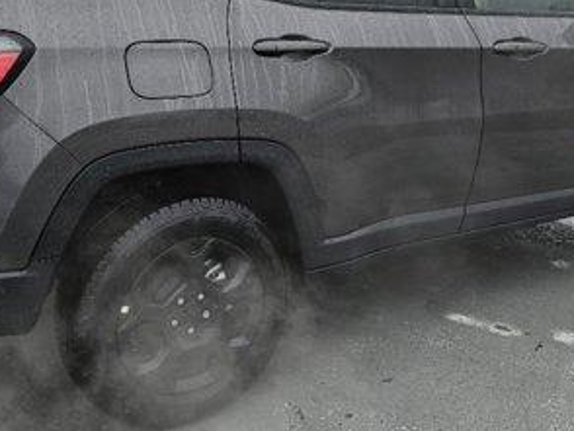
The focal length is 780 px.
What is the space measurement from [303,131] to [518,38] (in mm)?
1043

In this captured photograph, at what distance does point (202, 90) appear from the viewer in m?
2.30

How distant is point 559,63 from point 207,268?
1.65 metres

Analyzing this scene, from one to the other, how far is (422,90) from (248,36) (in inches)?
28.3

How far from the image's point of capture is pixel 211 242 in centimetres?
252

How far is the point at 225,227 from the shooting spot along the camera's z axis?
2482 mm

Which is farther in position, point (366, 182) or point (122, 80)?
point (366, 182)

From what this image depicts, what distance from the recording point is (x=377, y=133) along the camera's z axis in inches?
106

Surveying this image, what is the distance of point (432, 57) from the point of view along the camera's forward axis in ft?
9.02

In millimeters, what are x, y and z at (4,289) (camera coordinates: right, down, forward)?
(-794, 206, 2205)

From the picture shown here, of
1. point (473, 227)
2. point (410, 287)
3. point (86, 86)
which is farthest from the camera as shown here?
point (410, 287)

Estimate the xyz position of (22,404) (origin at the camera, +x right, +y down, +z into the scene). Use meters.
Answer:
(-0.92, 0.65, 2.74)

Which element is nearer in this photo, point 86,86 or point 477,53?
point 86,86

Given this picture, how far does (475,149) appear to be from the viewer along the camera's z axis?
295cm

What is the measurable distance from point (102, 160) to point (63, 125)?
0.50ft

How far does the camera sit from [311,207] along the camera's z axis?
8.63 feet

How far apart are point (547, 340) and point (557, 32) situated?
1.24m

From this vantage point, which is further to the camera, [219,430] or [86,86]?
[219,430]

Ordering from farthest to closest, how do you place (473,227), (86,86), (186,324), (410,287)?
(410,287) > (473,227) > (186,324) > (86,86)

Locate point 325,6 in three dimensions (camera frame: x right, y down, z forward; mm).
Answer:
(128, -702, 2554)

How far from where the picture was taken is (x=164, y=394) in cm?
253

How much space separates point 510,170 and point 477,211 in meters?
0.22

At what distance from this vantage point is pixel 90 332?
2336 mm
